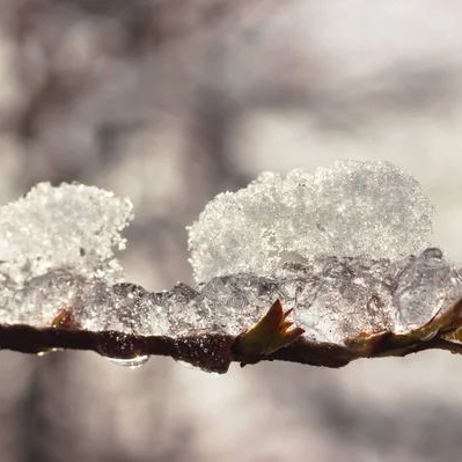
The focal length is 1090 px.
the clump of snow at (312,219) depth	5.2 in.
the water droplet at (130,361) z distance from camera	4.8 in.
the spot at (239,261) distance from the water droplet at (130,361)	0.7 in.
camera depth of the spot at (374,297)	4.8 in.
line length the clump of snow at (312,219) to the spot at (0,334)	1.5 in.
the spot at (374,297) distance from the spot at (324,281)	0.2 in.
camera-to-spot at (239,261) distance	5.2 in.
